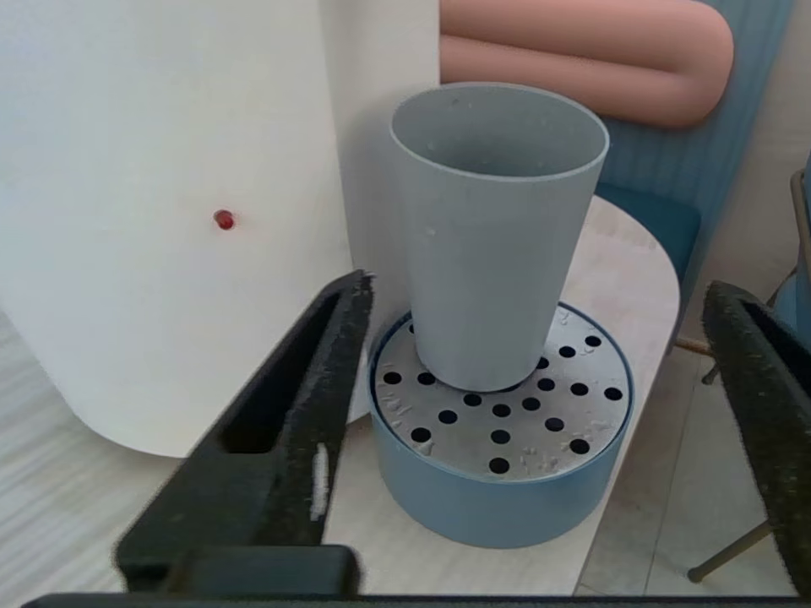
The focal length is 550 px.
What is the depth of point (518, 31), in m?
1.052
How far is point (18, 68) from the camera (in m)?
0.150
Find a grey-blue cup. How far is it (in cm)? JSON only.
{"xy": [503, 144], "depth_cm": 24.0}
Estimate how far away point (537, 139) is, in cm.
23.3
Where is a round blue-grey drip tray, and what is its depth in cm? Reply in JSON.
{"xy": [496, 458], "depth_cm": 22.7}
